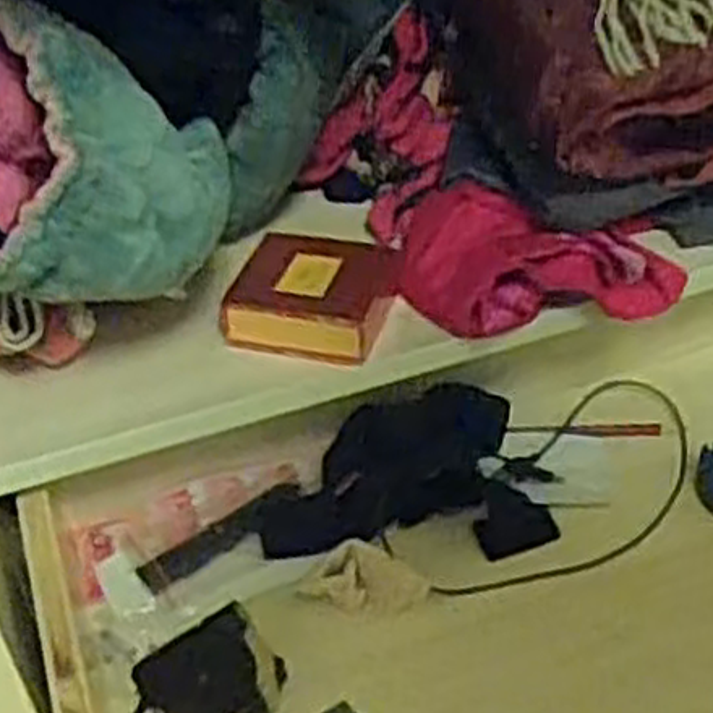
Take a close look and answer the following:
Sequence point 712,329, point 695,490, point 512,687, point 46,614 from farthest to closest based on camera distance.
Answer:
1. point 712,329
2. point 695,490
3. point 512,687
4. point 46,614

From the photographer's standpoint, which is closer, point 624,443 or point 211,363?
point 211,363

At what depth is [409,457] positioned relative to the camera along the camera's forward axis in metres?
0.713

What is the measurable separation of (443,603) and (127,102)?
0.323 metres

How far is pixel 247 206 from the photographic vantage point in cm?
69.5

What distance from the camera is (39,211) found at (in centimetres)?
47.7

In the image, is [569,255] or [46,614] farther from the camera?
[569,255]

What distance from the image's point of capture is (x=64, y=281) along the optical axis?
0.507m

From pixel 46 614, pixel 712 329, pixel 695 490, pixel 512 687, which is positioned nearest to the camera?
pixel 46 614

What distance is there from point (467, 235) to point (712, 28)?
0.167 meters

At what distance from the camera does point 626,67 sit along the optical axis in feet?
1.847

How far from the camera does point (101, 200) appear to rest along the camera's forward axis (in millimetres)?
501

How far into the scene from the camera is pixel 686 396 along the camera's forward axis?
0.767 meters

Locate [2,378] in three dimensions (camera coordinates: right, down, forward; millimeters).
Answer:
(-191, 12, 645)

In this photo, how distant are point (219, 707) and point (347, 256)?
0.247m

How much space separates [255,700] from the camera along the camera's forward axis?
597 mm

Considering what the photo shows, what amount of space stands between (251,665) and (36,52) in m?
0.317

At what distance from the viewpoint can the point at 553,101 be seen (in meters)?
0.574

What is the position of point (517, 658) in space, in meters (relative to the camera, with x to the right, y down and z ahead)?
(0.086, 0.161, 0.639)

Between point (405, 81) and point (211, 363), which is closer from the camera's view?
point (211, 363)

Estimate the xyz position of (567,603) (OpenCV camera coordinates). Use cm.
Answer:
(11.7, 13.7, 66.5)

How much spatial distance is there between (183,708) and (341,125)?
0.357 m

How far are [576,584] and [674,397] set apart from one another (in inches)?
6.39
